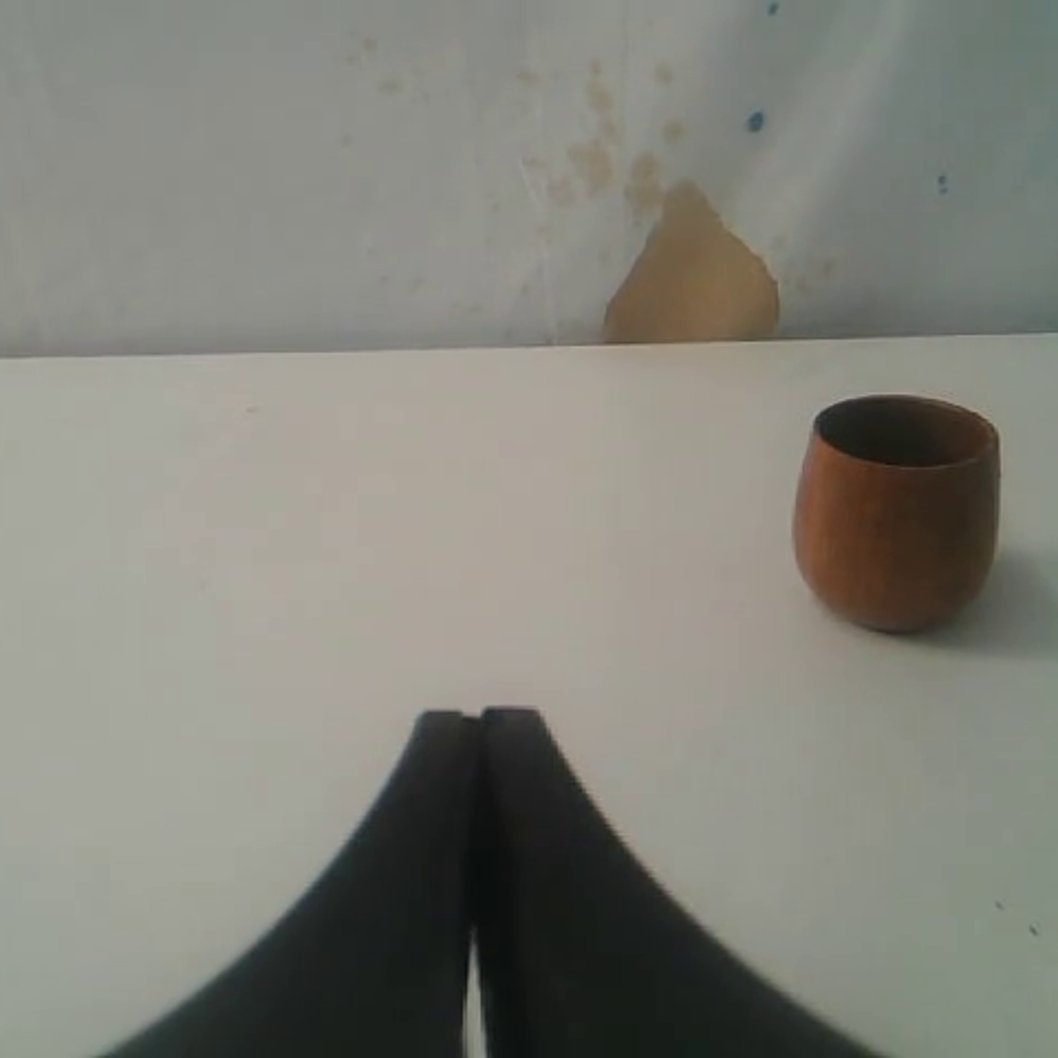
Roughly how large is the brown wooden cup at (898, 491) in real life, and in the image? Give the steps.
True size ≈ 9.1 cm
Endpoints: (886, 629), (907, 398)
Size in the image = sqrt((907 - 886)^2 + (629 - 398)^2) = 232 px
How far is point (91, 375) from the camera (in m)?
0.746
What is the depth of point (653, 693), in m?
0.402
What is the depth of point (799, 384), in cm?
63.7
